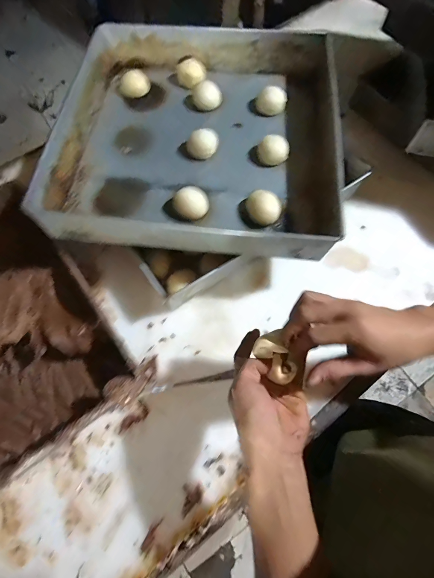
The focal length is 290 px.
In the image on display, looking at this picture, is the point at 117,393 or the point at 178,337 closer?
the point at 117,393

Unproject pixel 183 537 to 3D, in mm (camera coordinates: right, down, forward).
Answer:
(-43, 313, 364)

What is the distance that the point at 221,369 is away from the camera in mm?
438

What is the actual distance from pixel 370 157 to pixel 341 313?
18.68 inches

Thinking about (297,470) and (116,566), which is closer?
(297,470)

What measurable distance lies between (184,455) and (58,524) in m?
0.173

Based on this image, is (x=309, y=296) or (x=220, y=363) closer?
(x=309, y=296)

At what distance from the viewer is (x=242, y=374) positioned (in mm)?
283

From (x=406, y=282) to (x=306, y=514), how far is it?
1.300 ft

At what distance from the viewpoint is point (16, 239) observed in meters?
0.527

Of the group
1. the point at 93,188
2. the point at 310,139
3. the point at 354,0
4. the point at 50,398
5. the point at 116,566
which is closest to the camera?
the point at 116,566

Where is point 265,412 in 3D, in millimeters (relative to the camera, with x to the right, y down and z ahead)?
(45, 113, 265)

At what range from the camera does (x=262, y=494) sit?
0.254 metres

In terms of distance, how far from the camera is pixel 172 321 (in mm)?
467

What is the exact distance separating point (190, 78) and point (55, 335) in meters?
0.505

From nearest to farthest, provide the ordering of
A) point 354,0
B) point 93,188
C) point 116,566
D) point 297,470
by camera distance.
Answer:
point 297,470, point 116,566, point 93,188, point 354,0

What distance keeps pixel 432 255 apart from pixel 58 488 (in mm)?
674

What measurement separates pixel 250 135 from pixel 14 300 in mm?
454

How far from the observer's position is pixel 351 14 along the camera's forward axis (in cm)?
74.2

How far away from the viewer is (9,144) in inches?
73.67

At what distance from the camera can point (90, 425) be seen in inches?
16.11

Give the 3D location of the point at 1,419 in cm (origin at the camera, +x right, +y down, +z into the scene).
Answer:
(-30.4, 18.5, 40.8)

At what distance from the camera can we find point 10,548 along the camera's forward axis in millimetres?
354
